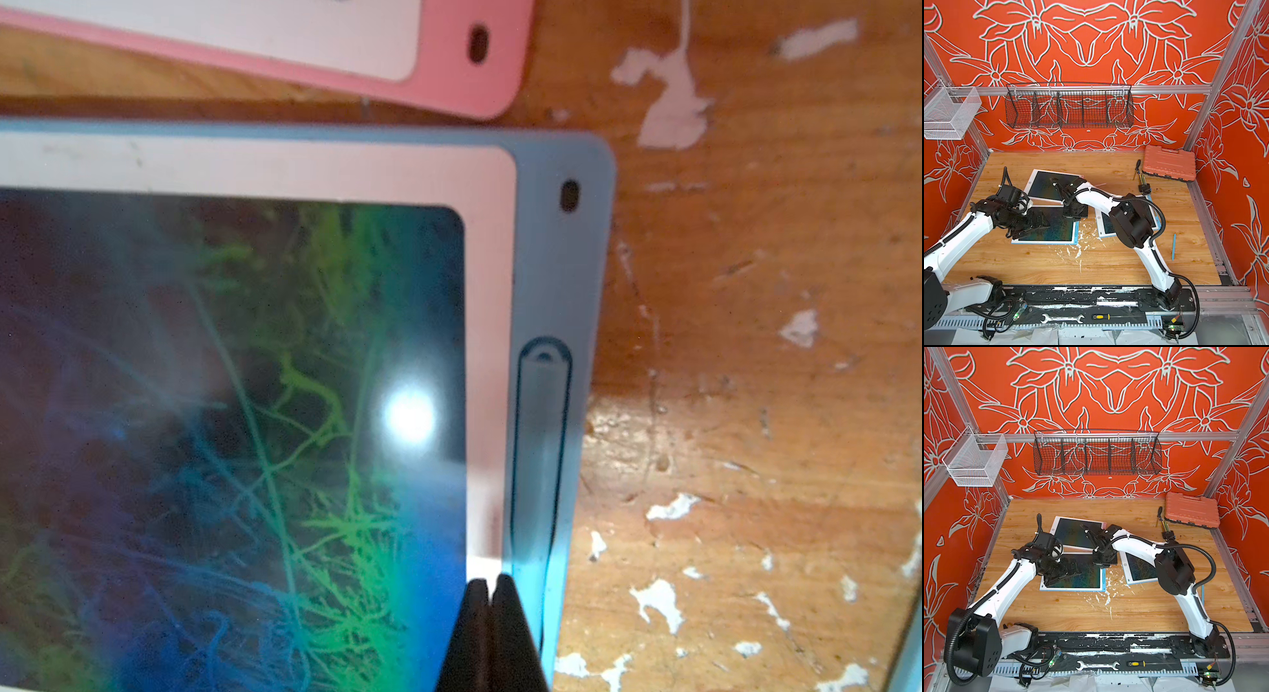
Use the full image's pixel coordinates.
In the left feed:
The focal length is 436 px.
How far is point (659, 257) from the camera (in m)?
0.079
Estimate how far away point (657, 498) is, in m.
0.100
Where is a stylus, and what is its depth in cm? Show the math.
Pixel: (539, 445)
Edge pixels: (511, 486), (558, 491)
Size in the image = sqrt((558 - 511)^2 + (491 - 486)^2) = 47 px
Actual size: about 1.0 cm
Distance = focal length * actual size / size in the image = 436 * 1.0 / 47 = 9.3 cm
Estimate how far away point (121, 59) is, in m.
0.073
